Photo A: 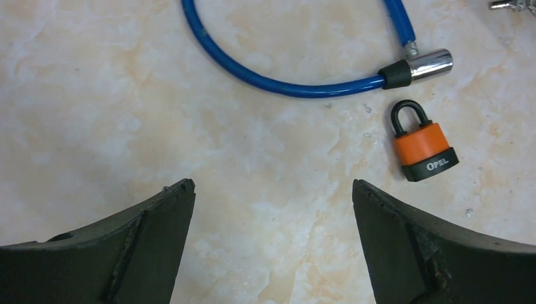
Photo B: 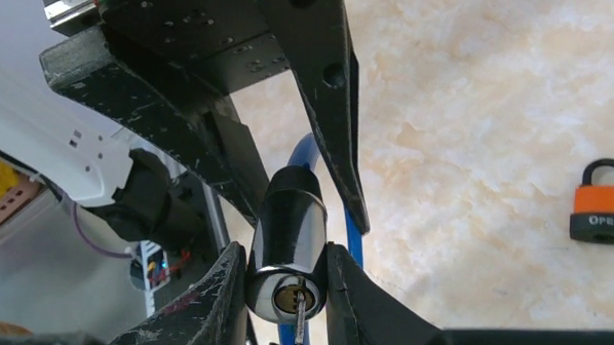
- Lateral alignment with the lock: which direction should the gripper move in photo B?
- right
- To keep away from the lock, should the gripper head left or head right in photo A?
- left
